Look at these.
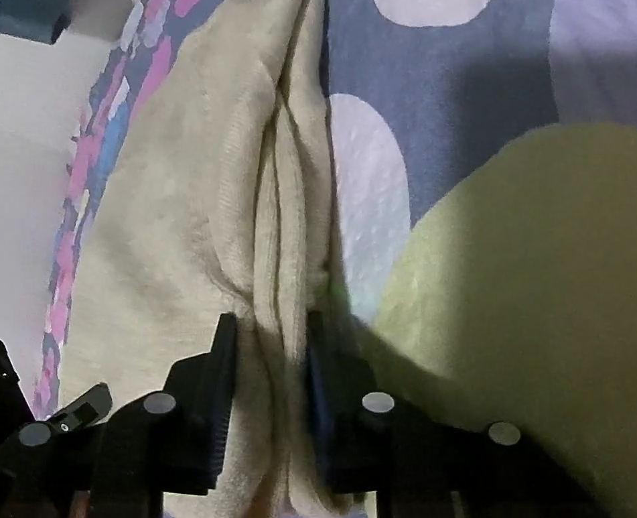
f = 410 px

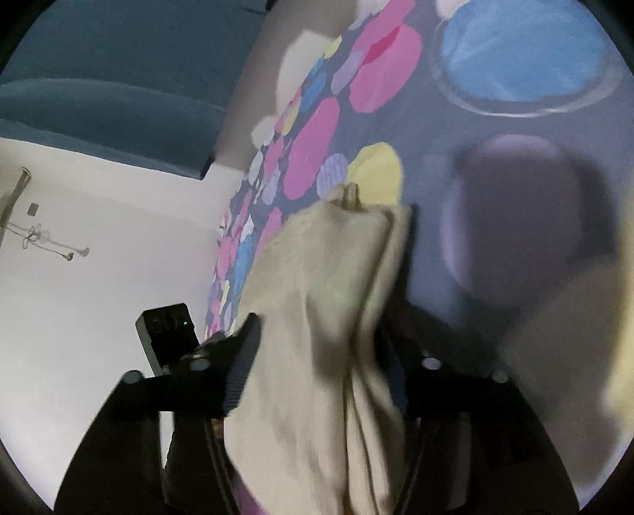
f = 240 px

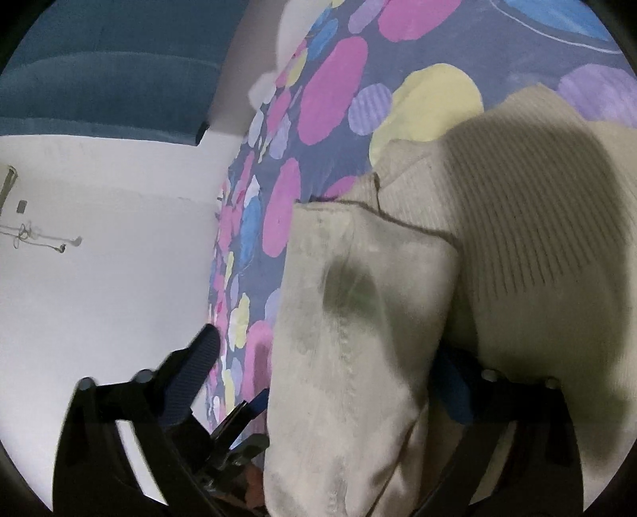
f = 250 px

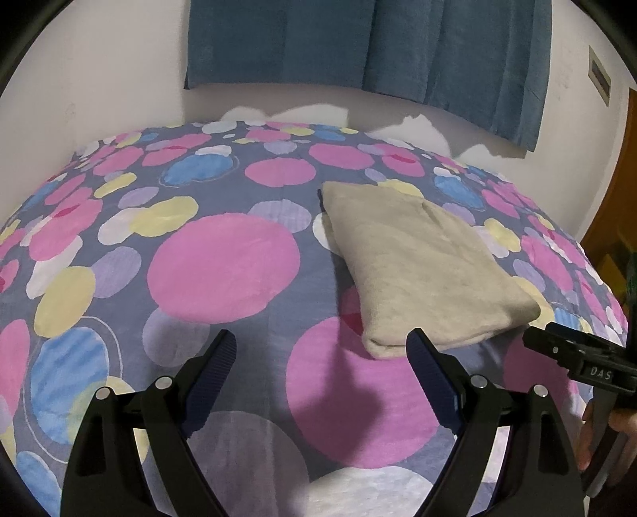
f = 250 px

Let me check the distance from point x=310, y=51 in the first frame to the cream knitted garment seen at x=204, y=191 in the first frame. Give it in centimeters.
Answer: 7.7
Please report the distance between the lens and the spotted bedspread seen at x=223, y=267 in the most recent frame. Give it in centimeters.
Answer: 23.0
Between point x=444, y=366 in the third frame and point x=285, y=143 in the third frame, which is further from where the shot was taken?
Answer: point x=285, y=143 in the third frame
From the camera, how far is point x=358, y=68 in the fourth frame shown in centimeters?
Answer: 53.5
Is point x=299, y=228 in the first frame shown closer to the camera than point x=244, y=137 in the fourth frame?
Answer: yep
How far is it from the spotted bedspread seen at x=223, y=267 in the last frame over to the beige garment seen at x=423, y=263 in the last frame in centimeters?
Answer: 19.3
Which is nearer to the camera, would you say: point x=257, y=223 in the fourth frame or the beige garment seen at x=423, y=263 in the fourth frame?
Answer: beige garment seen at x=423, y=263 in the fourth frame
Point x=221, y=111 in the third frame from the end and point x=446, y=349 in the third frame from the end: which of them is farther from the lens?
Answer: point x=221, y=111 in the third frame from the end
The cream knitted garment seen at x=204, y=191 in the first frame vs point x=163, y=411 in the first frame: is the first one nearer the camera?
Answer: nope
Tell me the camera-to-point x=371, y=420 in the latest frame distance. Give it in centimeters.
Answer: 14.0
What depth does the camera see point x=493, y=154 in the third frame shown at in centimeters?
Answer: 8.1
